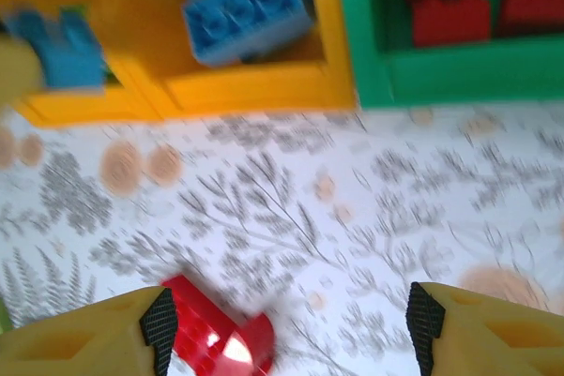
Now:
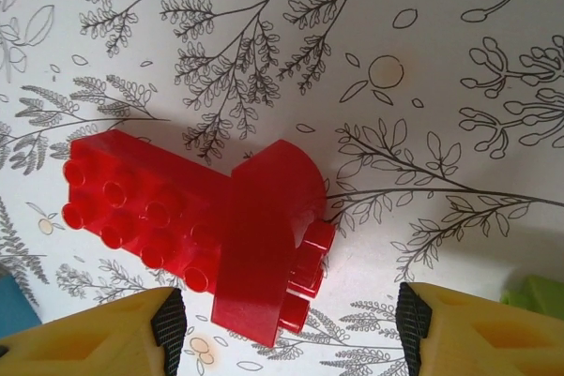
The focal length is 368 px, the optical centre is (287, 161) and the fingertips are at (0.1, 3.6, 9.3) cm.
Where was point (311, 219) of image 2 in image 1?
[263, 356]
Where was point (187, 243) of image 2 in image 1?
[201, 350]
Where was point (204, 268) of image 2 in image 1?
[206, 367]
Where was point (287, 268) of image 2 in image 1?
out of view
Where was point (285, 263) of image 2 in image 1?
out of view
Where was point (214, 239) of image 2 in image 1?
[215, 352]
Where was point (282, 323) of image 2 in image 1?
out of view
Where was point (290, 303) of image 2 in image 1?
out of view
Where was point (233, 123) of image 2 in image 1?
[242, 296]
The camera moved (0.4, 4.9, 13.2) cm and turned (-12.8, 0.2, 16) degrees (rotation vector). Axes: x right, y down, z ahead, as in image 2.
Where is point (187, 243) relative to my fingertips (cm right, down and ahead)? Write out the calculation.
Match in image 1: (201, 350)
Lens distortion: small
With the camera's turn undone = (201, 350) rotated by (12.8, -0.2, -16) degrees = (247, 271)
Parallax in x = 247 - 187 = 60 px
Pixels from centre = 247 - 287 = -40 px
Depth = (focal length * move right - pixels from centre * move ahead) / parallax = (368 * 0.4 - (-40) * 13.2) / 60 = (147.2 - (-528)) / 60 = 675.2 / 60 = 11.3 cm
Right of the camera = (x - centre x) * depth / focal length = (187 - 287) * 11.3 / 368 = -3.1 cm
Down from the camera = (y - centre y) * depth / focal length = (243 - 161) * 11.3 / 368 = 2.5 cm
Offset = (right, down, depth) - fingertips = (-3.1, 2.5, 11.3) - (0.1, 3.6, 9.3) = (-3.2, -1.1, 2.0) cm
Between the fingers? no
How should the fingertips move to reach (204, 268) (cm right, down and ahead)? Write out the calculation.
Match in image 1: (206, 367)
Lens distortion: small
With the camera's turn undone = (206, 367) rotated by (12.8, -0.2, -16) degrees = (256, 283)
Parallax in x = 256 - 204 = 52 px
Pixels from centre = 256 - 287 = -31 px
Depth = (focal length * move right - pixels from centre * move ahead) / parallax = (368 * 0.4 - (-31) * 13.2) / 52 = (147.2 - (-409.2)) / 52 = 556.4 / 52 = 10.7 cm
Right of the camera = (x - centre x) * depth / focal length = (204 - 287) * 10.7 / 368 = -2.4 cm
Down from the camera = (y - centre y) * depth / focal length = (268 - 161) * 10.7 / 368 = 3.1 cm
Offset = (right, down, depth) - fingertips = (-2.4, 3.1, 10.7) - (0.1, 3.6, 9.3) = (-2.5, -0.5, 1.4) cm
Between the fingers? maybe
